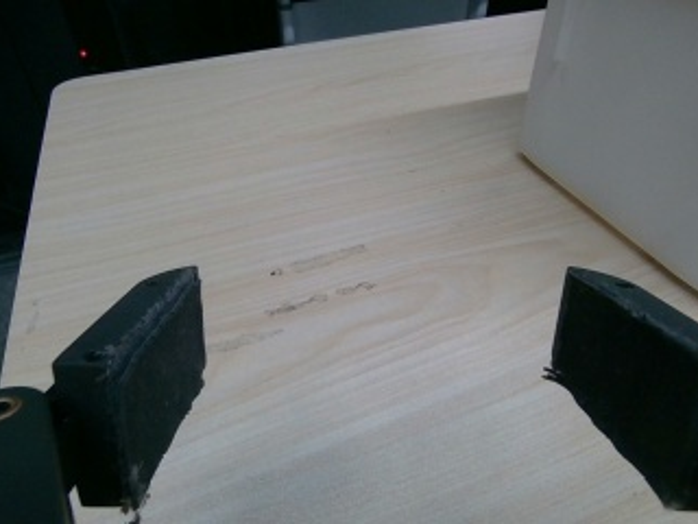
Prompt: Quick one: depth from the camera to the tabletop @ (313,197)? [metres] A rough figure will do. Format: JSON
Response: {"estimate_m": 0.28}

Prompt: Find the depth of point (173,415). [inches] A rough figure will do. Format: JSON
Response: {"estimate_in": 3}

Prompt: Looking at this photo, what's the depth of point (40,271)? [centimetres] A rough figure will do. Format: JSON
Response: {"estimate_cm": 23}

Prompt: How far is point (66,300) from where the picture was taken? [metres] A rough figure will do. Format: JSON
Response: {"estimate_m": 0.22}

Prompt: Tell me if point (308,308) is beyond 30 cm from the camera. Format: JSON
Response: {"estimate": false}

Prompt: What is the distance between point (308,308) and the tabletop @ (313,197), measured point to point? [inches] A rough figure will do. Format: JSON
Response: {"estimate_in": 3}

